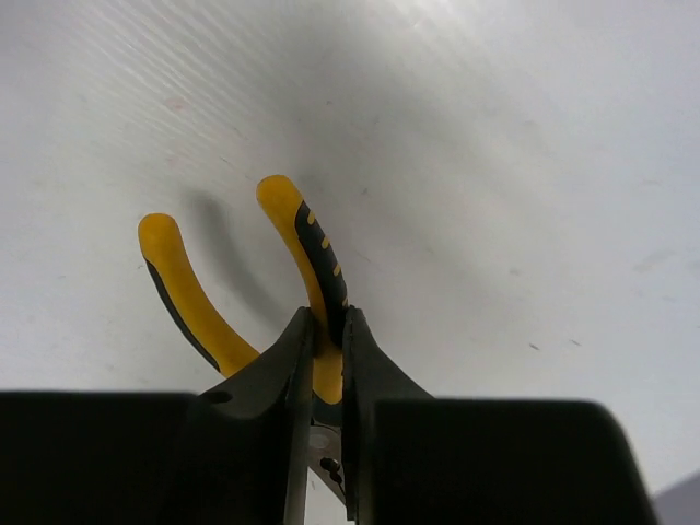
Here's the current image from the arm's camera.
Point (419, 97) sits 0.151 m from the camera.
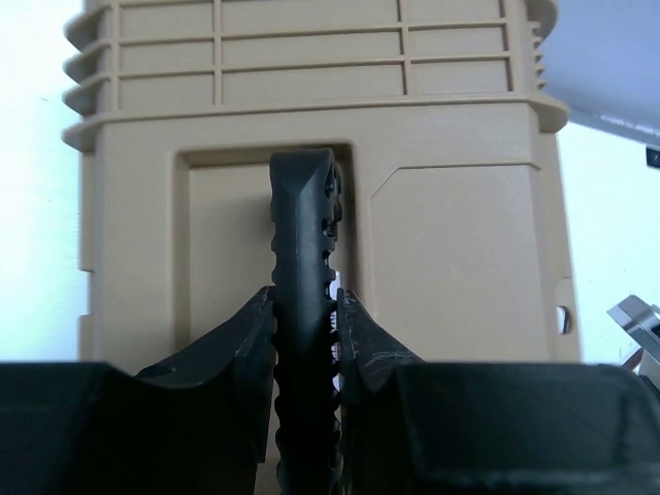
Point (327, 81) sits 0.201 m from the camera.
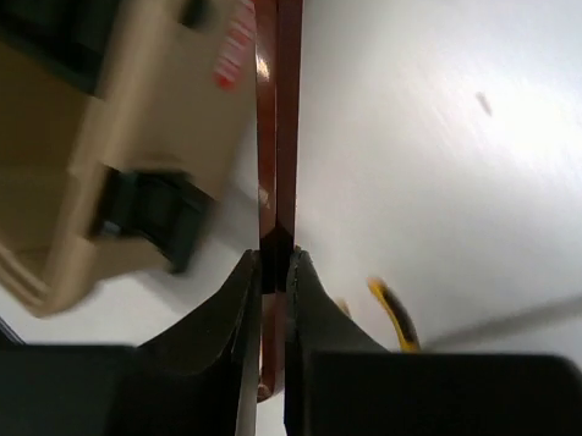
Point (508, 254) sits 0.342 m from the camera.
